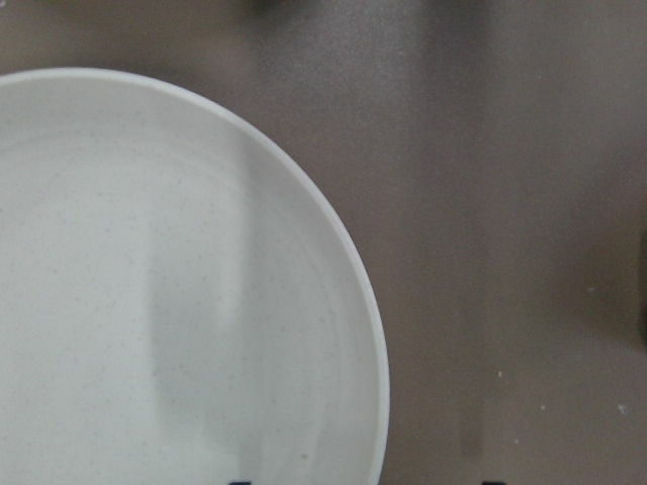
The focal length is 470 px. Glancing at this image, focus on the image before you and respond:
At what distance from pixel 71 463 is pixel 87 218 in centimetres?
8.8

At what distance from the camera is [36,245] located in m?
0.170

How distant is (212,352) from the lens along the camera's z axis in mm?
167

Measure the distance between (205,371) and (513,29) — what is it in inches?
6.49

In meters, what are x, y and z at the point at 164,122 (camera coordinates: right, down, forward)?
(-0.054, -0.040, 0.159)

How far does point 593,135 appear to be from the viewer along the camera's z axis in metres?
0.166

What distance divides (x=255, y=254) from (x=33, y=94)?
0.089 m

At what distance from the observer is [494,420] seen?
0.165 meters

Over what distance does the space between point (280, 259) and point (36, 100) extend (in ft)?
0.314

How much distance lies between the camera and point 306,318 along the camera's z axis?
0.545 ft

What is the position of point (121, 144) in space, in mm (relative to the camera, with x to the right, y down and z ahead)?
(-74, -35, 170)

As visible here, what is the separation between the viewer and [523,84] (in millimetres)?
167

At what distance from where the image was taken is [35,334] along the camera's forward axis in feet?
0.554

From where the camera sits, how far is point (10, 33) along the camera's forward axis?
0.570 ft

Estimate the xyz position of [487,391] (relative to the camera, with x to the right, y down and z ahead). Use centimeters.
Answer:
(5.8, 5.3, 16.6)

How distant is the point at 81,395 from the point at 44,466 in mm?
29

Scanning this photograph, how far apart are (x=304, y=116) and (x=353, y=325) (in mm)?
77

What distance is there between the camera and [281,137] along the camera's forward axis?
0.169m
